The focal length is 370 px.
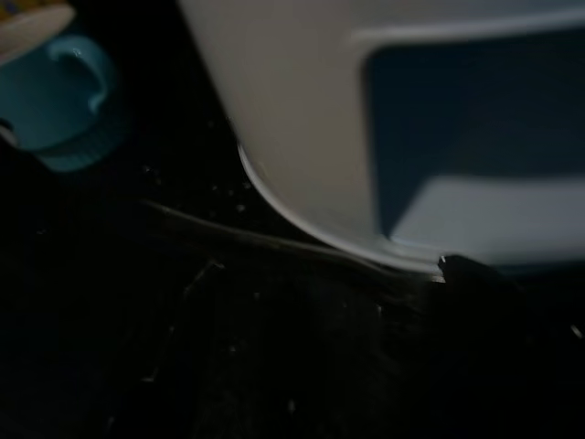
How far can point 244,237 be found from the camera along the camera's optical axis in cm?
17.5

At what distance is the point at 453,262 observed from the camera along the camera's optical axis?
0.102 m

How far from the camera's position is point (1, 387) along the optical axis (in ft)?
0.491

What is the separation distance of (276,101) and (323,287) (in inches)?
2.93

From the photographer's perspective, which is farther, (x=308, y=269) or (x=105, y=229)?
(x=105, y=229)

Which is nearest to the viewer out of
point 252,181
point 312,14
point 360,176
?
point 312,14

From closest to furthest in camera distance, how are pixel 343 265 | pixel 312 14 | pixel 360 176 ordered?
pixel 312 14, pixel 360 176, pixel 343 265

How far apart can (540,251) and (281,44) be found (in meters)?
0.101

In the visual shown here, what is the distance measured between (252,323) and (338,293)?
1.36 inches

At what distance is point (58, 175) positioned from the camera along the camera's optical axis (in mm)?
242

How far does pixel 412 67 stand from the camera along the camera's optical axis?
0.087m

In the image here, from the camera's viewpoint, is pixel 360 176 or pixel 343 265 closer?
pixel 360 176

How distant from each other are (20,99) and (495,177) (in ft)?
0.739

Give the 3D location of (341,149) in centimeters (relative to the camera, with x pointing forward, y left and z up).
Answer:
(11.0, -1.3, 2.1)

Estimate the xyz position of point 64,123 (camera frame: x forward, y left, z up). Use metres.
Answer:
(0.207, 0.130, 0.053)

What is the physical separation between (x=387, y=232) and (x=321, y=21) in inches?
2.98

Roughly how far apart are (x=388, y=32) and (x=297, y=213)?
0.319 ft

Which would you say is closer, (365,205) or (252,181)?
(365,205)

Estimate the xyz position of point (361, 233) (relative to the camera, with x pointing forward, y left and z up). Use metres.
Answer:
(0.139, -0.024, -0.005)

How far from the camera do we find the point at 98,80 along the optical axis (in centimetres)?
20.1

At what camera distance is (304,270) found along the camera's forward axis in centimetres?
15.8

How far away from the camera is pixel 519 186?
0.406 feet

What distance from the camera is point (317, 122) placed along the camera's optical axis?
0.355ft
